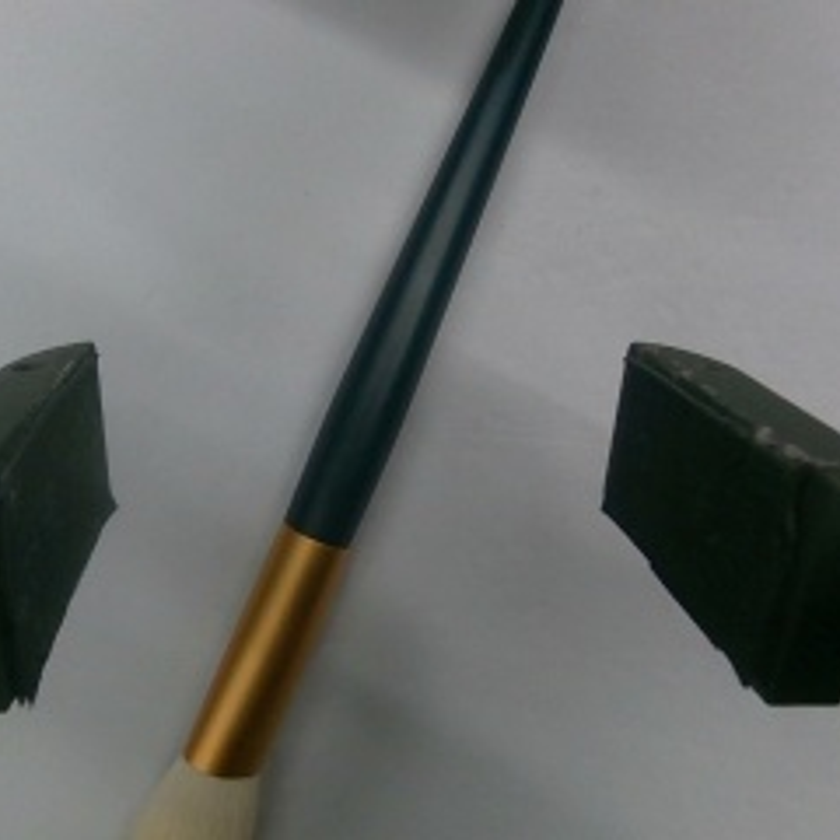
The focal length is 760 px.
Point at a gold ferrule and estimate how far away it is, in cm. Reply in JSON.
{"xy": [288, 600], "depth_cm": 13.1}
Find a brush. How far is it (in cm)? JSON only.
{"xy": [201, 803], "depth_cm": 13.5}
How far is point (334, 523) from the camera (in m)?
0.130
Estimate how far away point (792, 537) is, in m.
0.072
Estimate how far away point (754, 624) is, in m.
0.077
